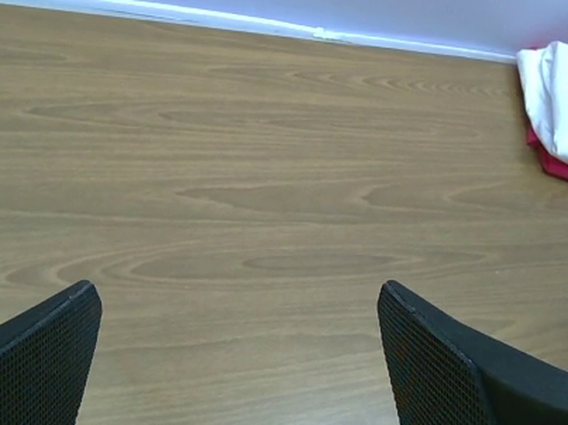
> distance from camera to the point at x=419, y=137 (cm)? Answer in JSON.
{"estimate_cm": 64.6}
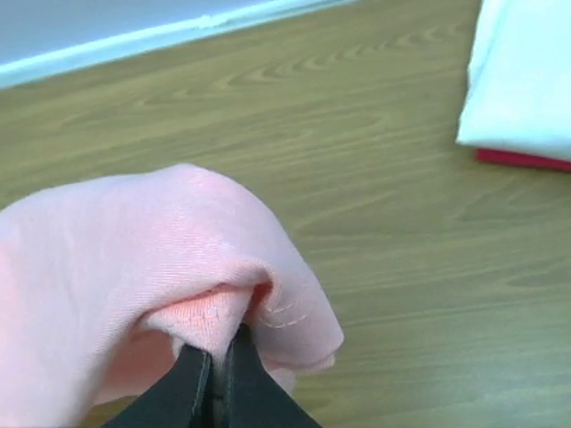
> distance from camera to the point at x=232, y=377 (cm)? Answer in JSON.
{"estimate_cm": 10.2}
